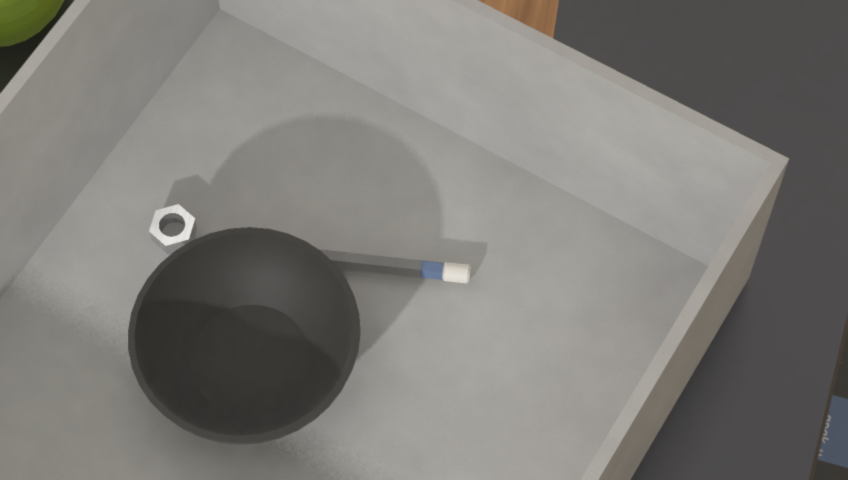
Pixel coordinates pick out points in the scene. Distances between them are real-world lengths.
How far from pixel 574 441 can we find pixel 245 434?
5.82 inches

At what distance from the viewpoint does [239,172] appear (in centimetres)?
96.3

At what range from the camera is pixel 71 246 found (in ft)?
3.106

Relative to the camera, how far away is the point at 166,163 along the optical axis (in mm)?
965

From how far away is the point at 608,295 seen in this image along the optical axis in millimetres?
934

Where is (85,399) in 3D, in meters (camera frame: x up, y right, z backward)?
(-0.073, -0.154, -0.913)

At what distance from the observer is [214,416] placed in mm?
901

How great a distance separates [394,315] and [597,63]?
6.33 inches

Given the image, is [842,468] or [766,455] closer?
[766,455]

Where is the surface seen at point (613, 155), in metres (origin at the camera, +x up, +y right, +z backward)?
(0.038, 0.085, -0.902)

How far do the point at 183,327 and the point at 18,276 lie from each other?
8.6 cm

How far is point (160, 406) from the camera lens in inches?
34.37

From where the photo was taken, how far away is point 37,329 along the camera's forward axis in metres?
0.928

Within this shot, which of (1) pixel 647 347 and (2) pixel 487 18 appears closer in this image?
(2) pixel 487 18

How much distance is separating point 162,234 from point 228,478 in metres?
0.122

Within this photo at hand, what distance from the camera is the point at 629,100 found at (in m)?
0.853

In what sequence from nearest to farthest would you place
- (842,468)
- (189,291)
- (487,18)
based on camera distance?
(487,18) < (189,291) < (842,468)
